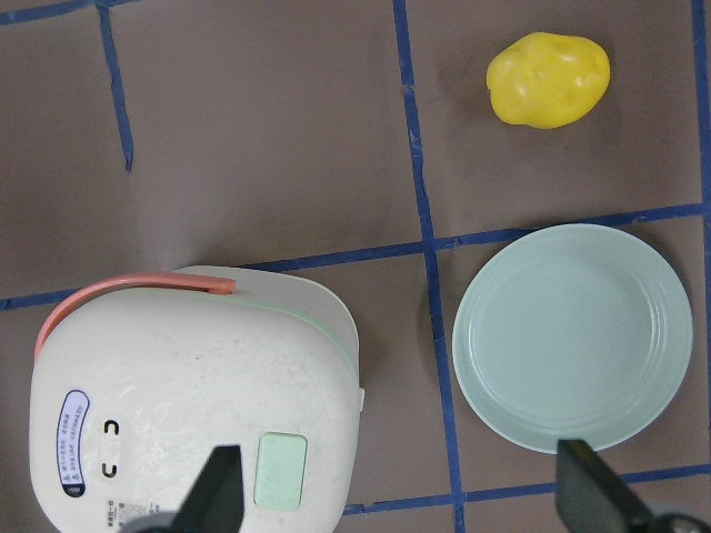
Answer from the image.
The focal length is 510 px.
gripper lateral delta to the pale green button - left 5.4 cm
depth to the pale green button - 28.1 cm
